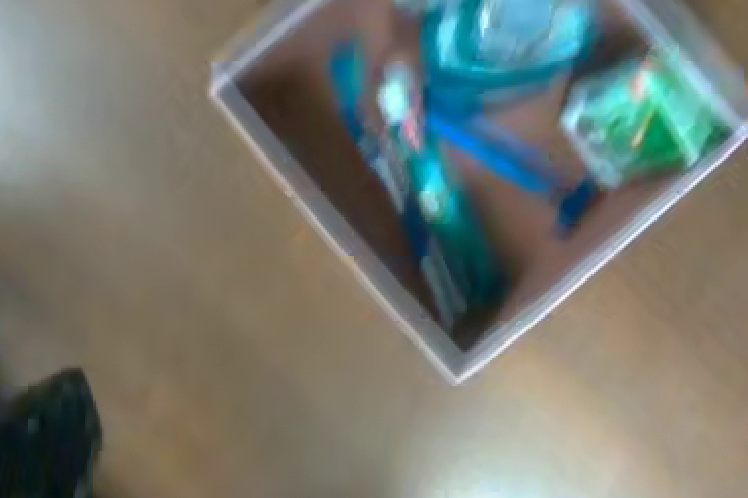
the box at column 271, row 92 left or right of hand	left
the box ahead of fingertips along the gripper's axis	32.4 centimetres
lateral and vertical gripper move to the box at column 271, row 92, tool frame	9.1 centimetres left, then 6.0 centimetres down
